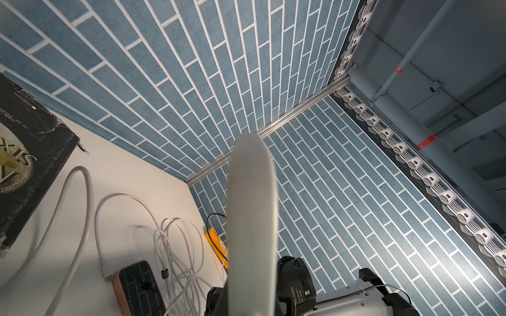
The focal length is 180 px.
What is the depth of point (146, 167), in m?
0.54
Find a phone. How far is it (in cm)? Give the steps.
Pixel: (134, 282)
Edges: (118, 300), (157, 286)
Size in pixels = sqrt((157 - 118)**2 + (300 - 286)**2) = 41 px
Actual size ~ 6.7 cm
Depth = focal length * actual size / size in pixels = 180 * 6.7 / 41 = 29.4 cm
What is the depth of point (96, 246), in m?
0.27
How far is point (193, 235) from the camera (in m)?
0.59
